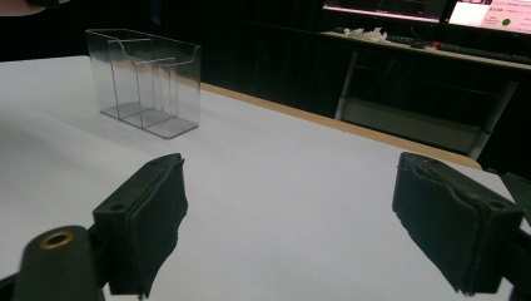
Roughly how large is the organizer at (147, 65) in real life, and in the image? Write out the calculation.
Physical size ≈ 12.5 cm
Edge pixels: (141, 128), (143, 32)
Apparent size = √((143 − 141)² + (128 − 32)²) = 96 px
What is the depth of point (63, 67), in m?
0.516
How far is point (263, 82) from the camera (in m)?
1.698
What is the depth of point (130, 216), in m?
0.063
